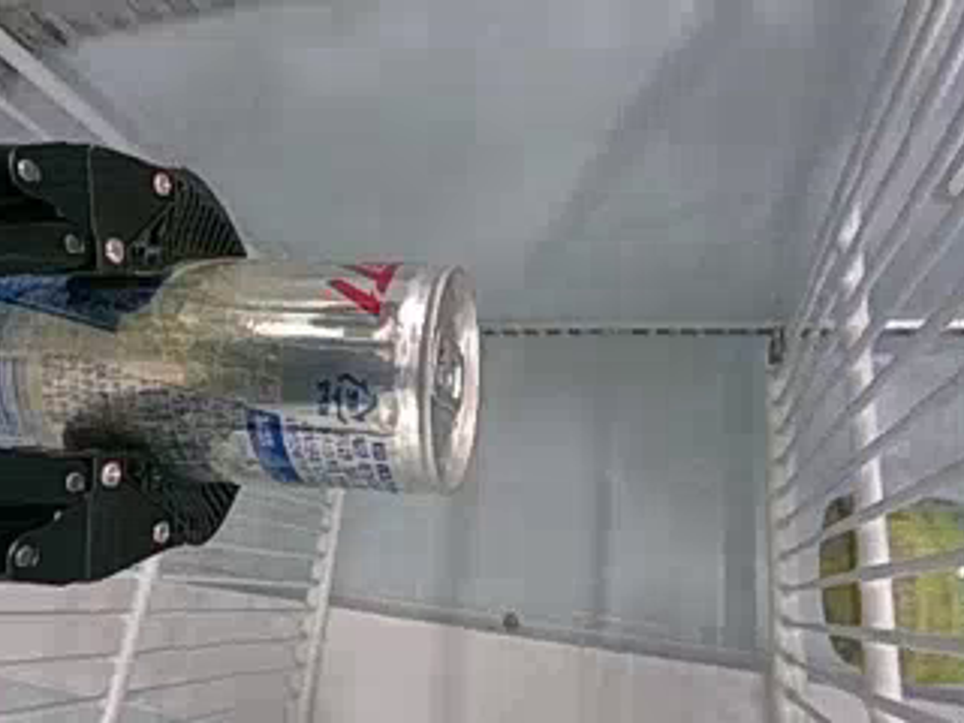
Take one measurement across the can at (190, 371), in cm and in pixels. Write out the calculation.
True size ≈ 4.8 cm
Edge pixels: (188, 476), (193, 262)
Size in the image = √((193 - 188)² + (476 - 262)²) = 214 px
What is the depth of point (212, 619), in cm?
44.1
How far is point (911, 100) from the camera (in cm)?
18.1
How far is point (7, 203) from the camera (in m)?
0.117
